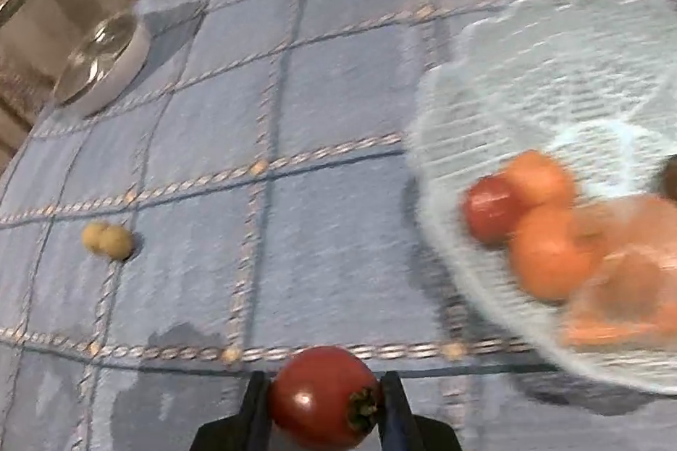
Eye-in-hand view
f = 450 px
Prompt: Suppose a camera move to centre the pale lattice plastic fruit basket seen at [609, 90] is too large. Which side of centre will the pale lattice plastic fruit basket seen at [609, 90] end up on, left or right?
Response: Left.

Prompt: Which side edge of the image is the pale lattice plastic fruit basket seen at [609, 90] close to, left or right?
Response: Right.

